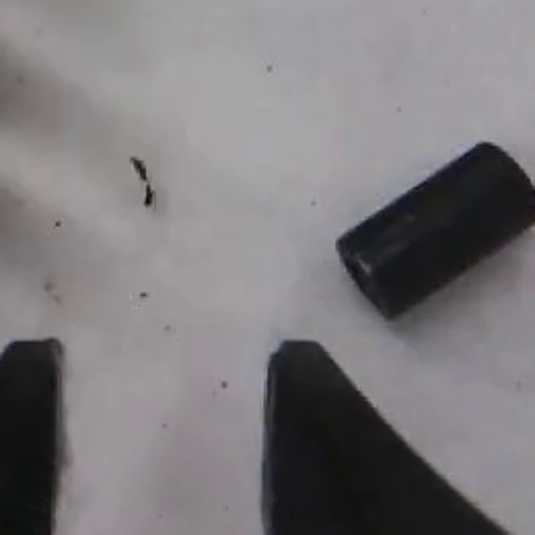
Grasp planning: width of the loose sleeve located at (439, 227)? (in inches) 0.7
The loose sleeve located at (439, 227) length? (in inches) 1.4
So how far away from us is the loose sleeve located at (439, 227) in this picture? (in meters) 0.175
